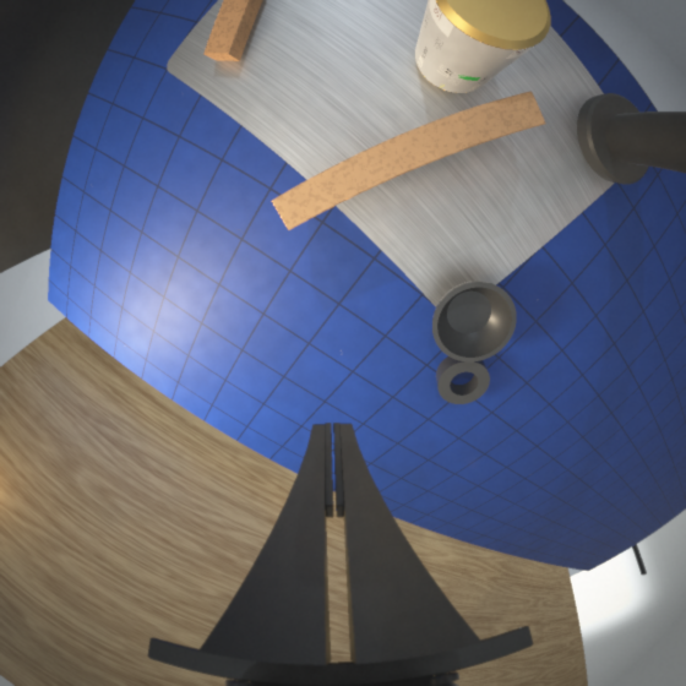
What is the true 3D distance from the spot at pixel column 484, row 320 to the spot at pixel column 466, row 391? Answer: 8.7 centimetres
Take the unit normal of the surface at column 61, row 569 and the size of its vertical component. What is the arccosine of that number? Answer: 90°
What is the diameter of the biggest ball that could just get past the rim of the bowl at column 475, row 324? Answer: 7.2 centimetres
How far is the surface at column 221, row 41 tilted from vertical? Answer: 90°
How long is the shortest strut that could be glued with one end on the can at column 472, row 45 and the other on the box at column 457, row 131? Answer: 2.1 centimetres
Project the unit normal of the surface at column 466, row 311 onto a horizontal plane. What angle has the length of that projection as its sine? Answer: 0°
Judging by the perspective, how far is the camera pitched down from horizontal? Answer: 59°
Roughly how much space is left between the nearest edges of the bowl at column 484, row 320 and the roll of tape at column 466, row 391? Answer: 1.3 centimetres
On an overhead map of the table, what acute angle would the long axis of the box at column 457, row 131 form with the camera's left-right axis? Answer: 28°
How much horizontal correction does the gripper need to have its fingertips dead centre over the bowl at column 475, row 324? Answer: 11.2 centimetres
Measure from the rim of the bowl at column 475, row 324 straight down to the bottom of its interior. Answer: 2.4 centimetres
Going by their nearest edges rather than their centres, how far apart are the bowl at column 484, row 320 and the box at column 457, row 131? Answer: 10.5 centimetres
